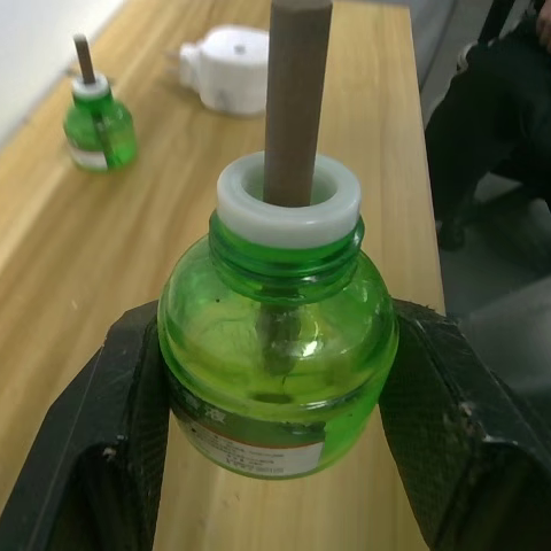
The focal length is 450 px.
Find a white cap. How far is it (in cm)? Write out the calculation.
Position in the image: (84, 91)
Endpoints: (72, 89), (108, 84)
Span in pixels = √((108 − 72)² + (89 − 84)²) = 36 px
Real span ≈ 2.2 cm
Depth = focal length × real span / span in pixels = 450 × 2.2 / 36 = 27.5 cm
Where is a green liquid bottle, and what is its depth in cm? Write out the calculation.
Position in the image: (99, 123)
Endpoints: (90, 84), (107, 170)
Span in pixels = √((107 − 90)² + (170 − 84)²) = 88 px
Real span ≈ 5.2 cm
Depth = focal length × real span / span in pixels = 450 × 5.2 / 88 = 26.6 cm
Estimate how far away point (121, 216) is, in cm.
26.9
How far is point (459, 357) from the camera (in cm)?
6.8
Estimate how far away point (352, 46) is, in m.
0.412
